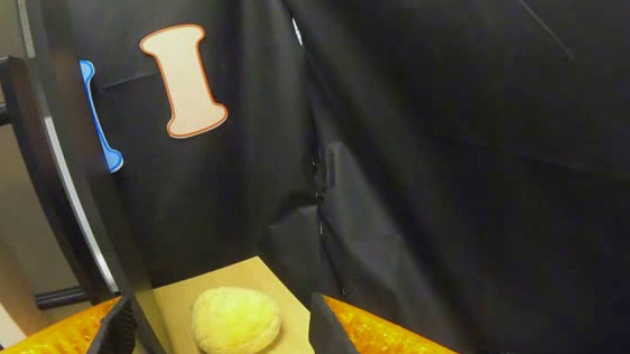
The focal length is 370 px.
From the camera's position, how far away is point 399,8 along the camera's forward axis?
601 millimetres

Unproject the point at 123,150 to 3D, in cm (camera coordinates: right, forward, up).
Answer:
(-44.5, 75.0, 6.7)

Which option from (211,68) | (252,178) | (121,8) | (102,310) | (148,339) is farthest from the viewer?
(252,178)

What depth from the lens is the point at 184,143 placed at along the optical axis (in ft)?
2.753

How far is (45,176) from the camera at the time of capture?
0.320 ft

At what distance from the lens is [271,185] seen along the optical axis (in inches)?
38.65

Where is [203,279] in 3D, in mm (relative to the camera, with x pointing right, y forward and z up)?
(-273, 856, -305)

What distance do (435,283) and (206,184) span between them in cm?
66.2

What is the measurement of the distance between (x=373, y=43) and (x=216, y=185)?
56.5cm

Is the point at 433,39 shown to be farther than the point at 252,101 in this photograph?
No

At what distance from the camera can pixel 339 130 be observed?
91.9cm

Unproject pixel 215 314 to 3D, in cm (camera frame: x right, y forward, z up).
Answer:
(-16.4, 58.6, -28.4)

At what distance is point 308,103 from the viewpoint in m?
0.920

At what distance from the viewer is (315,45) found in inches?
32.19

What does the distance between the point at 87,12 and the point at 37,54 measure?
1.866 feet

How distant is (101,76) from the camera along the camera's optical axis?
0.678 metres

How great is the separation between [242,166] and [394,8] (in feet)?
1.963

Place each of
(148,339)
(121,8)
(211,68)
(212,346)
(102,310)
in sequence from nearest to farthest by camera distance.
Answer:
(102,310)
(148,339)
(212,346)
(121,8)
(211,68)

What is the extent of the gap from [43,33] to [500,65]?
2.028 ft

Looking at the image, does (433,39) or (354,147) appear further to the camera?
(354,147)

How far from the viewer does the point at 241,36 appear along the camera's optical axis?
0.862 meters

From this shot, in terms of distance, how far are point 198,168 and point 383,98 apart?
1.627ft

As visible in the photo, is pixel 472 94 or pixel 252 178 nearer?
pixel 472 94
